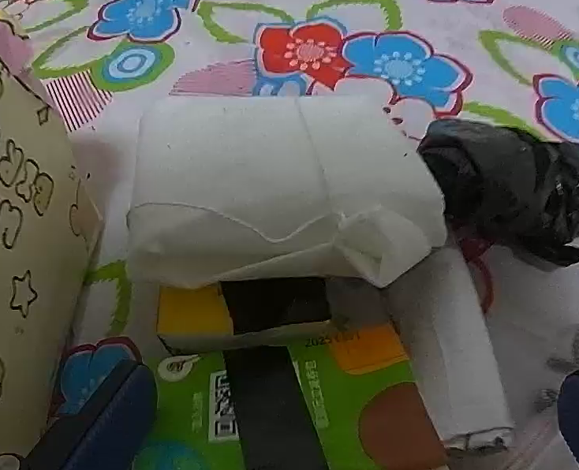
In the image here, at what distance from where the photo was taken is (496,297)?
0.163 metres

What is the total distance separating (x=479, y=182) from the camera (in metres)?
0.152

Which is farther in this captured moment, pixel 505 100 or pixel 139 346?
pixel 505 100

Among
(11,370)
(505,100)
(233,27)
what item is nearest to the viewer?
(11,370)

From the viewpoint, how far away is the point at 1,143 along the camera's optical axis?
0.112m

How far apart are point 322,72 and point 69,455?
0.706 feet

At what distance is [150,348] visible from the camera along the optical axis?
0.512 ft

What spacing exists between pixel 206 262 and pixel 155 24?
0.215 m

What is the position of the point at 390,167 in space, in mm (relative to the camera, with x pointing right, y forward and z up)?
(28, 133, 19)

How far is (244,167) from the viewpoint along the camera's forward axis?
13.3 cm

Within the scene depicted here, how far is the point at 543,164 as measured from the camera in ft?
0.537

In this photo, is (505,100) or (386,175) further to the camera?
(505,100)

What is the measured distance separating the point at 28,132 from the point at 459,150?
0.137 meters

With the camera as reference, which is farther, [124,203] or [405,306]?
[124,203]

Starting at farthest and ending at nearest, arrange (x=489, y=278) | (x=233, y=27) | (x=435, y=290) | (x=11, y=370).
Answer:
(x=233, y=27), (x=489, y=278), (x=435, y=290), (x=11, y=370)

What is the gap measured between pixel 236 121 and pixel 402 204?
5.9 cm

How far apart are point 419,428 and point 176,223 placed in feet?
0.257

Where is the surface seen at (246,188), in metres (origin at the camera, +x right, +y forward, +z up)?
(-0.011, 0.128, 0.012)

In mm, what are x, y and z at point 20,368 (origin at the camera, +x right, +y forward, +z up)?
(-81, 125, -39)

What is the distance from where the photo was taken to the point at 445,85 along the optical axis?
23.6cm

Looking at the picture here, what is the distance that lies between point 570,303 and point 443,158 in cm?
7.5

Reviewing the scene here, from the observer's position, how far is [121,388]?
0.098 meters

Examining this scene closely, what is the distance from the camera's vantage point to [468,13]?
0.941 ft
